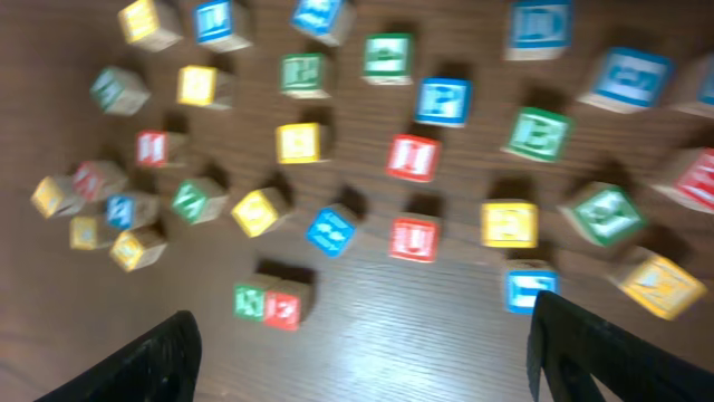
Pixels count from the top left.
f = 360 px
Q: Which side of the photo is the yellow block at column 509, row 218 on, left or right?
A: right
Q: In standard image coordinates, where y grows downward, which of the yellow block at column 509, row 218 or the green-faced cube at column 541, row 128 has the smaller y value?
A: the green-faced cube
